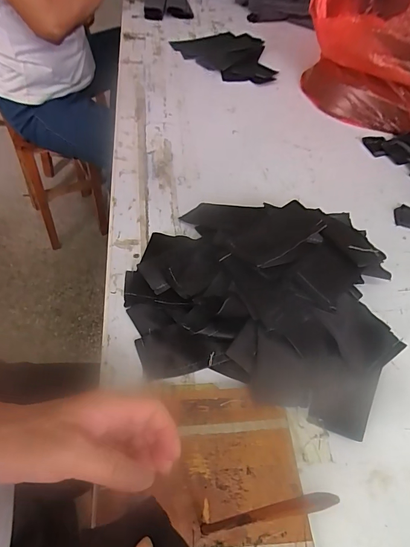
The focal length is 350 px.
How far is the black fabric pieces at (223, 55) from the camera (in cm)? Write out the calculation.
Edge pixels: (170, 42), (275, 78)
Actual span ≈ 23.4 cm
Span in pixels = √((275 − 170)² + (78 − 42)²) = 111 px
Depth = focal length × actual span / span in pixels = 350 × 23.4 / 111 = 73.8 cm
